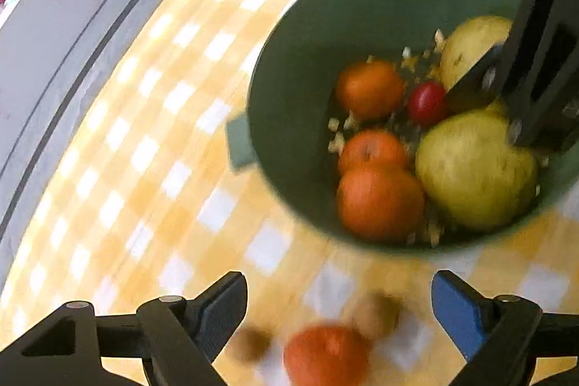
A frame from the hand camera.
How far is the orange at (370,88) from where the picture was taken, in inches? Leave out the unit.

10.4

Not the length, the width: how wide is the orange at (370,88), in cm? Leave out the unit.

4.1

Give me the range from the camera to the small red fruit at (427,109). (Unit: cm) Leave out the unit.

26.0

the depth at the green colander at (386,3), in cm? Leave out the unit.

27.4

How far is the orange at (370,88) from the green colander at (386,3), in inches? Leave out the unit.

2.5

